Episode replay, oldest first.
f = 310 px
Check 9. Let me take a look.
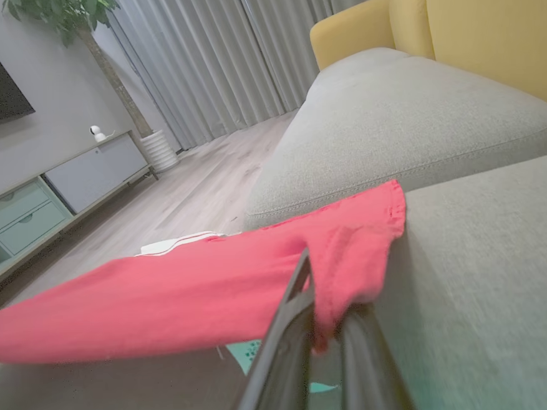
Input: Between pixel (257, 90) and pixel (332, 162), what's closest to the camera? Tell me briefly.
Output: Going with pixel (332, 162).
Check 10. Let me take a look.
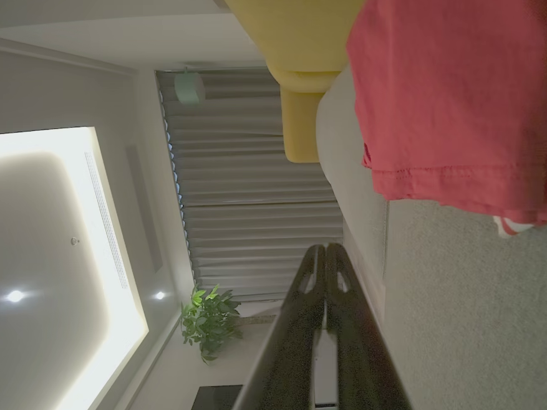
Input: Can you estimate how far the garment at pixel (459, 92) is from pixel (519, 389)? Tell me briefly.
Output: They're about 0.5 feet apart.
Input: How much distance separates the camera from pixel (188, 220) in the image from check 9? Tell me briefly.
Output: Pixel (188, 220) in the image from check 9 sits about 5.7 feet away.
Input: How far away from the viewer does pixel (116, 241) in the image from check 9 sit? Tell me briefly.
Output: That's 6.4 feet.
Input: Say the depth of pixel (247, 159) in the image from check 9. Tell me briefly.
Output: It's about 7.8 feet away.
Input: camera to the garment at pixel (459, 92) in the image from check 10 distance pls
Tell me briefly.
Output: Somewhere near 0.4 feet.
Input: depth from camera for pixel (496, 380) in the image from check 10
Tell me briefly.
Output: 0.5 feet, roughly.
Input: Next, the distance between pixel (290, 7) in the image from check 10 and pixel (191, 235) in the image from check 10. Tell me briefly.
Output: My estimate is 12.6 feet.
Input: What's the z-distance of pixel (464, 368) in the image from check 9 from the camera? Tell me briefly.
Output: 0.4 feet from the camera.
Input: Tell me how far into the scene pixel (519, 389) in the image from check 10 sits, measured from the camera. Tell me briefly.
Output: It's 0.5 feet away.
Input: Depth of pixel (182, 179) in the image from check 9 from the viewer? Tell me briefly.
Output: Depth: 8.9 feet.
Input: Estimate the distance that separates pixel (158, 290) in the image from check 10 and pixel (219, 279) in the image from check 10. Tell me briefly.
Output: Best guess: 2.5 feet.
